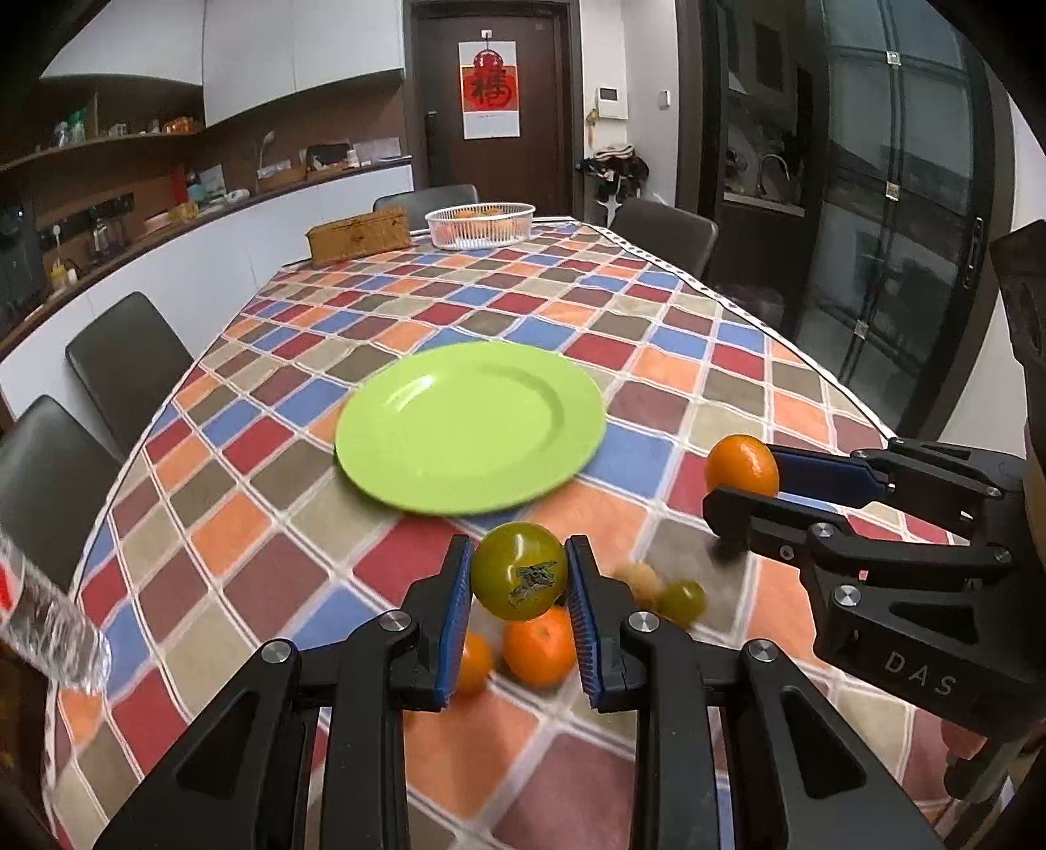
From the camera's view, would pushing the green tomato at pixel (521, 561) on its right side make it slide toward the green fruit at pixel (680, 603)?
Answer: No.
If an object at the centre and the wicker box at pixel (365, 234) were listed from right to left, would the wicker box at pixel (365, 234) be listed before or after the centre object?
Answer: After.
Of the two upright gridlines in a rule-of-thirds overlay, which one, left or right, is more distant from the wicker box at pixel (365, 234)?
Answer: Right.
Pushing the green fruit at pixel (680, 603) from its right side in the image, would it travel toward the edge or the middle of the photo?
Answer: The middle.
